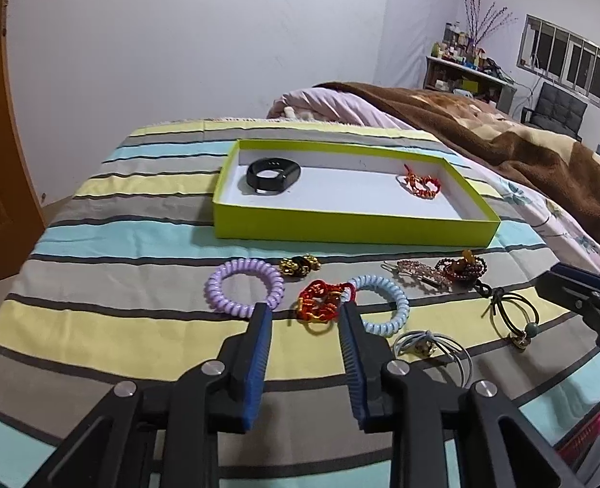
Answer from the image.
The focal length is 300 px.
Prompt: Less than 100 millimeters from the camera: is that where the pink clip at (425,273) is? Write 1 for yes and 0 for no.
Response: 0

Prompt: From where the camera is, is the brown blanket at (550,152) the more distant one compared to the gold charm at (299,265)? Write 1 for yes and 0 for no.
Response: 1

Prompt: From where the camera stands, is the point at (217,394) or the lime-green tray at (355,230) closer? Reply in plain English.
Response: Pretty sure it's the point at (217,394).

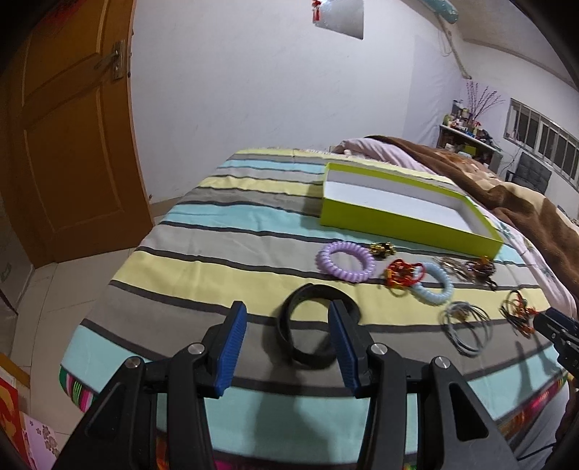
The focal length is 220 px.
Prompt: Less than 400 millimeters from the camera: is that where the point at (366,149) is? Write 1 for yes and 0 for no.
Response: 0

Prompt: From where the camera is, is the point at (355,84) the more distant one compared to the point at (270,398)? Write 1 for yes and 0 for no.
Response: 1

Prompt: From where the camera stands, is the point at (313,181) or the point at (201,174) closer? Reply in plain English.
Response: Pretty sure it's the point at (313,181).

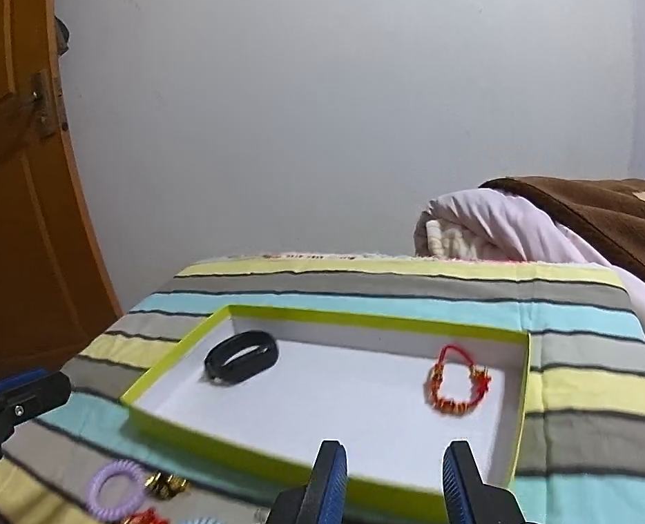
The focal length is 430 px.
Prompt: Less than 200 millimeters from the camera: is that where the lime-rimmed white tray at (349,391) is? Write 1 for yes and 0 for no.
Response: 0

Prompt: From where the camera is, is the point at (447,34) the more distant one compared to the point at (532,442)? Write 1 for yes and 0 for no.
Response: 1

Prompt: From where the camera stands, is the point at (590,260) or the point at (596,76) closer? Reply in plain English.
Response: Pretty sure it's the point at (590,260).

